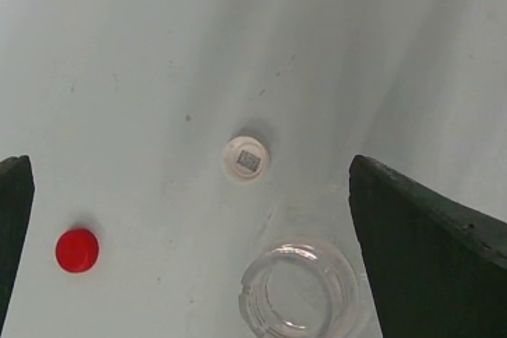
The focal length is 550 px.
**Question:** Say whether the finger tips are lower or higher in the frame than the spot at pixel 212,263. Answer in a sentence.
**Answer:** The finger tips are higher in the frame.

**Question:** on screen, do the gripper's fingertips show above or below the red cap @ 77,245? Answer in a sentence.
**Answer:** The gripper's fingertips appear above the red cap @ 77,245 in the image.

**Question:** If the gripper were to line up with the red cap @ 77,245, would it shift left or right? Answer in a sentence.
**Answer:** With respect to the fingers, the red cap @ 77,245 is located on the left.

